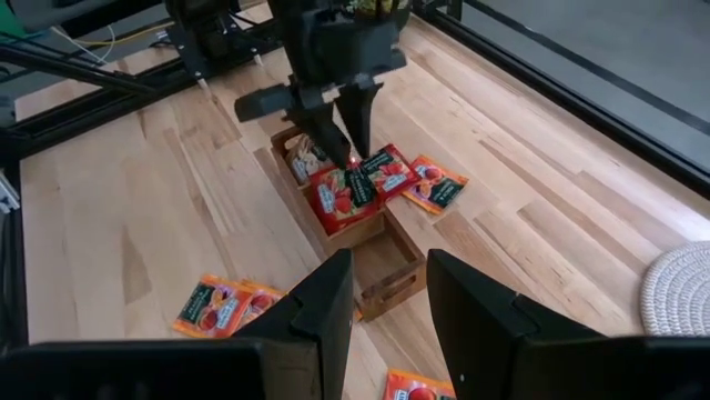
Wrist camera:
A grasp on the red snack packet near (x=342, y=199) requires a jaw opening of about 7 cm.
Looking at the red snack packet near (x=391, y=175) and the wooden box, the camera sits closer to the wooden box.
